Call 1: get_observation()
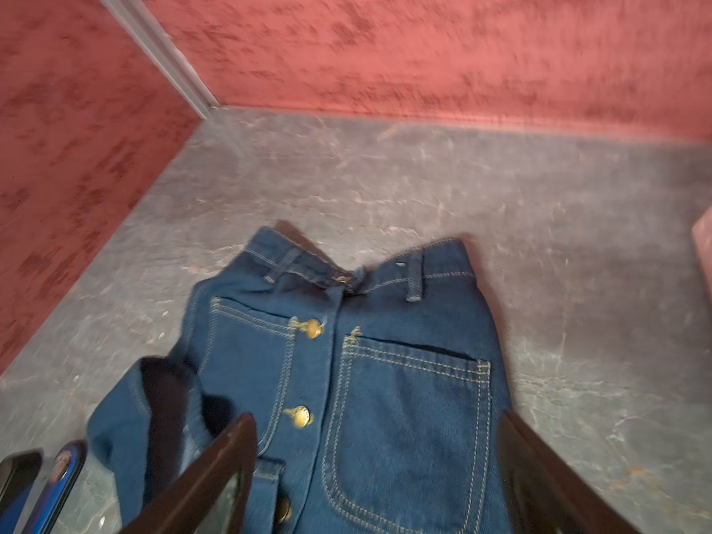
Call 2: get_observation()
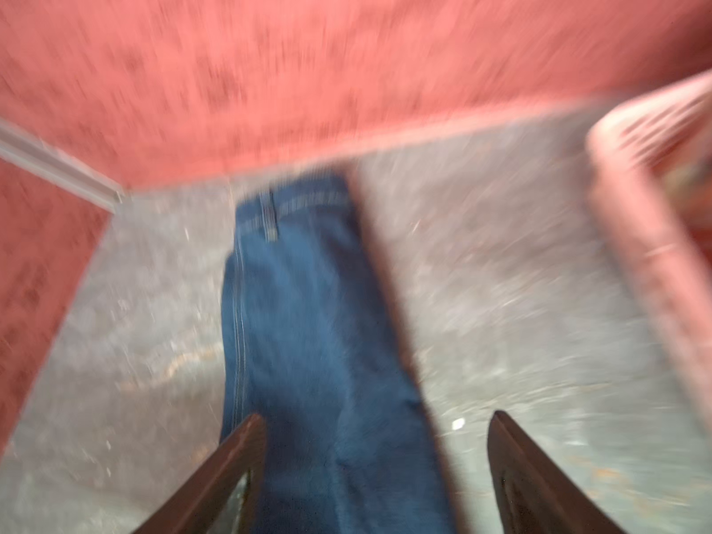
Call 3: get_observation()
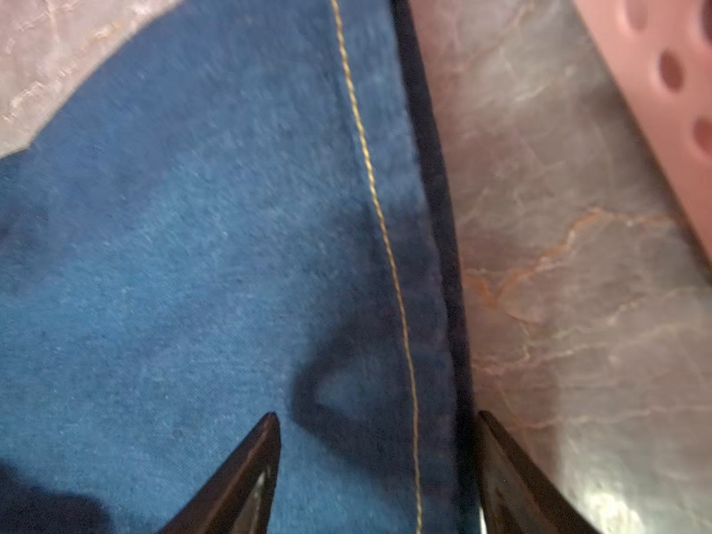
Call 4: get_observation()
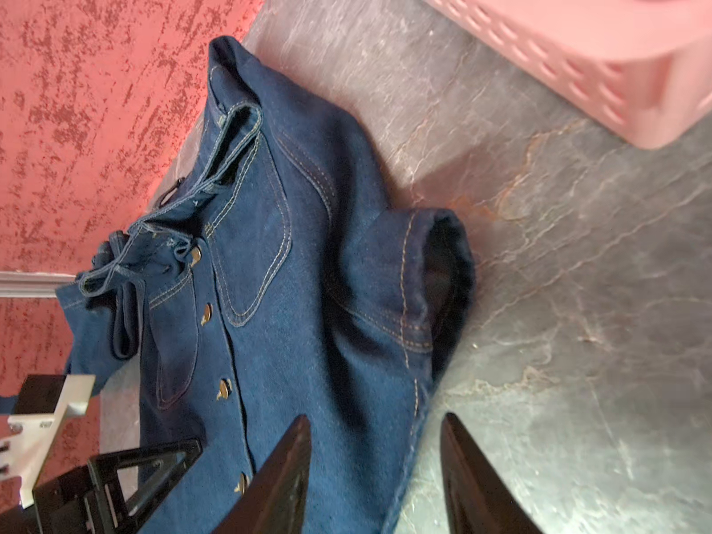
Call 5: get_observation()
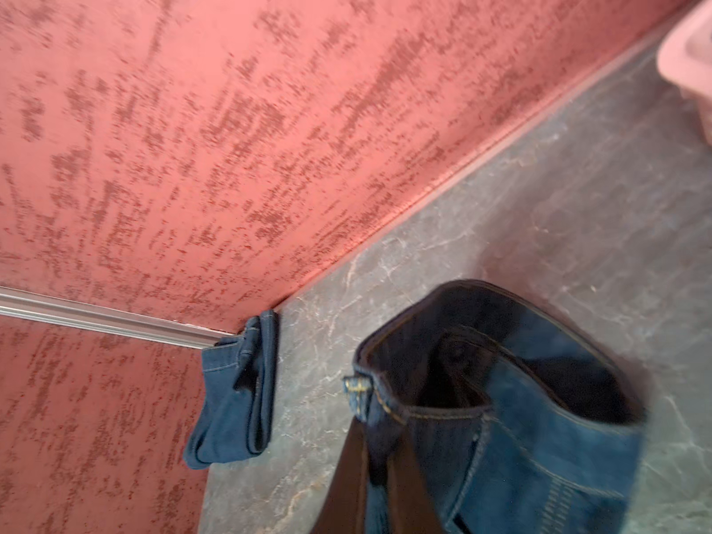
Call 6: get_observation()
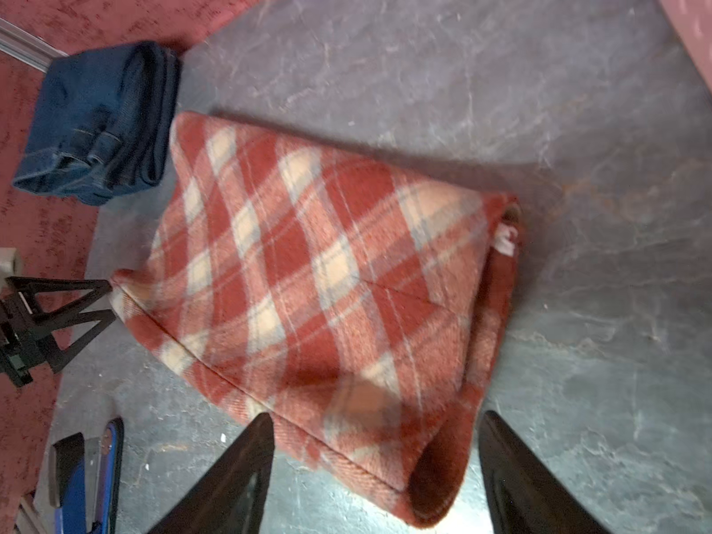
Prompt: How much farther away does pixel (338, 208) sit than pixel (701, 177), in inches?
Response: Approx. 3.3 inches.

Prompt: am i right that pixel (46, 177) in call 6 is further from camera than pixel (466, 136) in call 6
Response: Yes.

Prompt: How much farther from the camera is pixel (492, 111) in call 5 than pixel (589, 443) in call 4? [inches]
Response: 6.8 inches.

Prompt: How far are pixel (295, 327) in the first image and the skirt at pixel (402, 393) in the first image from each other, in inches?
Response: Approx. 4.5 inches.

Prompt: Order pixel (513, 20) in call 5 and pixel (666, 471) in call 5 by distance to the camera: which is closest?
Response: Pixel (666, 471) in call 5.

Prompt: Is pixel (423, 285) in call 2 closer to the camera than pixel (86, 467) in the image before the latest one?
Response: Yes.

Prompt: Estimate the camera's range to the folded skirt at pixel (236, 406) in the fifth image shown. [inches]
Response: Approx. 19.0 inches.

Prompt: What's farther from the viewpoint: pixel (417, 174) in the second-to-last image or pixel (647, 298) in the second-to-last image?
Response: Pixel (417, 174) in the second-to-last image.

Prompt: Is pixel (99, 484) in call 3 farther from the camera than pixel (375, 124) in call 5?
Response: No.

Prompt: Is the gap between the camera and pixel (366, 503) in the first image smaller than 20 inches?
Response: Yes.

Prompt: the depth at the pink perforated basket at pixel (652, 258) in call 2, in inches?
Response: Approx. 6.2 inches.

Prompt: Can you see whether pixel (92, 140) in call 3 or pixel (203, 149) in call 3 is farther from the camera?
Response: Pixel (92, 140) in call 3.

